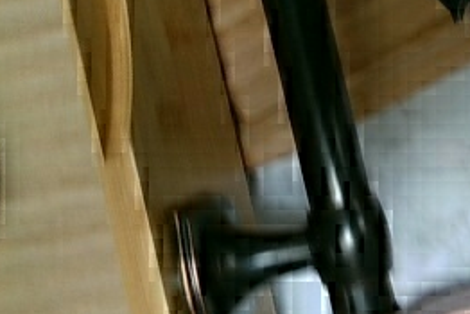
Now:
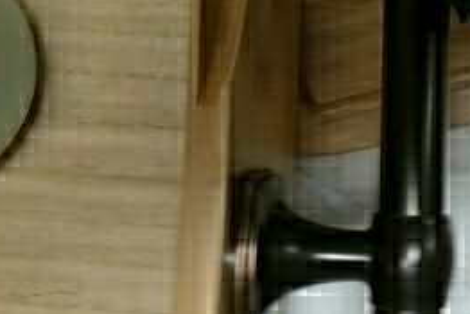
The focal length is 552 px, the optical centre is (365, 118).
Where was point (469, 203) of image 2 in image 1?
[411, 172]
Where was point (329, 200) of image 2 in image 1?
[287, 197]
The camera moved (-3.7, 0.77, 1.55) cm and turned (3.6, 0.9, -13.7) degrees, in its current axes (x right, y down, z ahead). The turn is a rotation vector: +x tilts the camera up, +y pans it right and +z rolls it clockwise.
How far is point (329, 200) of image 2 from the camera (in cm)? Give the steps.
In image 1: (287, 197)
Lens distortion: small
Without the rotation = (287, 197) rotated by (-3.6, -0.9, 13.7) degrees = (257, 211)
Shift in x = 257 - 329 = -72 px
Pixels from centre = 257 - 365 = -108 px
Depth = (focal length * move right - pixels from centre * move ahead) / shift = (552 * (-3.7) - (-108) * 1.55) / (-72) = (-2042.4 - (-167.4)) / (-72) = -1875 / (-72) = 26.0 cm
